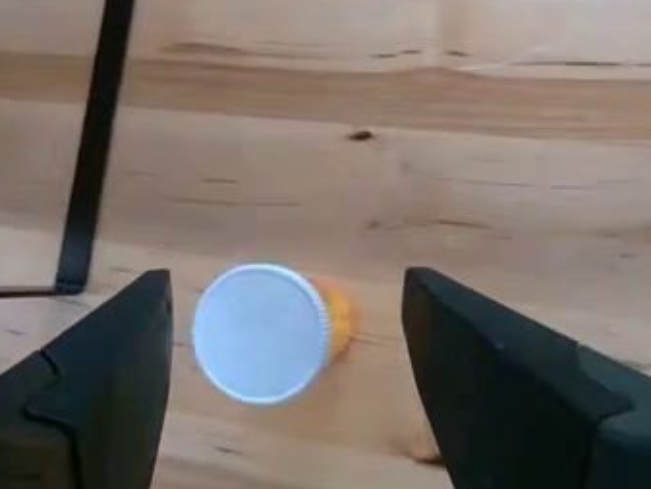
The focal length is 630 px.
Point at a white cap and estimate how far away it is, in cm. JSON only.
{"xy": [261, 331], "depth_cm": 11.7}
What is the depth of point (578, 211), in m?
0.16
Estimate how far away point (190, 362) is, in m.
0.18
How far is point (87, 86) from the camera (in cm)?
21.0
